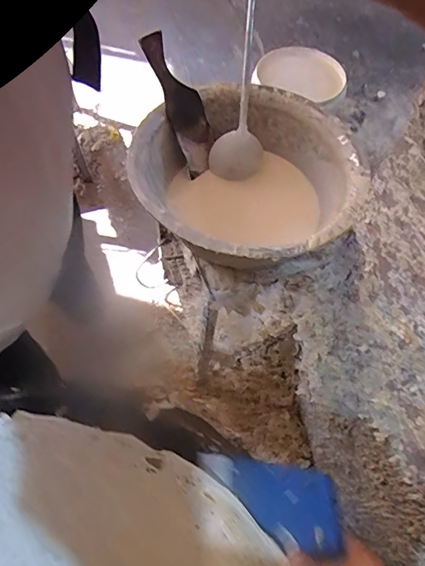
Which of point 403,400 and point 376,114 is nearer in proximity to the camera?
point 403,400

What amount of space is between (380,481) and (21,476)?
22.88 inches

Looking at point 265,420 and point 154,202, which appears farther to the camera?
point 265,420

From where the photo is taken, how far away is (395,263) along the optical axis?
0.59 meters

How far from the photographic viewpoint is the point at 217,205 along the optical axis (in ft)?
2.99

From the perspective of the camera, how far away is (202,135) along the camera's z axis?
2.906ft

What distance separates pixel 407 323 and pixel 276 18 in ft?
6.55

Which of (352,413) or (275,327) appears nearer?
(352,413)

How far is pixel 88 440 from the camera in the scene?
451 mm

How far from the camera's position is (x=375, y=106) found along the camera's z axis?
5.890 ft

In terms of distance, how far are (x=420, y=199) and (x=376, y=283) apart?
0.547 feet

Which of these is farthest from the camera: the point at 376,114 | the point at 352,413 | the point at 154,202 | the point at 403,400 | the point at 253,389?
the point at 376,114

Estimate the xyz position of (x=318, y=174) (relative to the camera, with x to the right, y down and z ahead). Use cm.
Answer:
(21.9, -22.5, 89.4)

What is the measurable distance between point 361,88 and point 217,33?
707 millimetres

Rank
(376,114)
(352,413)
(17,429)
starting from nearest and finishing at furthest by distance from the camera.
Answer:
1. (17,429)
2. (352,413)
3. (376,114)

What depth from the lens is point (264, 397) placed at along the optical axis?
3.778 ft

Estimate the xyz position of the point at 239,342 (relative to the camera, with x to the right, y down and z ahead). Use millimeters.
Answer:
(66, 145, 1060)

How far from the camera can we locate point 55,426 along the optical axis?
450 mm

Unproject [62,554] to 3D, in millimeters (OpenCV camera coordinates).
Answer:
(-140, 251, 401)

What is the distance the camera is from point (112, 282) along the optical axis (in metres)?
1.42

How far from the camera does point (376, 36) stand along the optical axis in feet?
6.46

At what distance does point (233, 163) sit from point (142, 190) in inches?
9.67

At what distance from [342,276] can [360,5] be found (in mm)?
1855
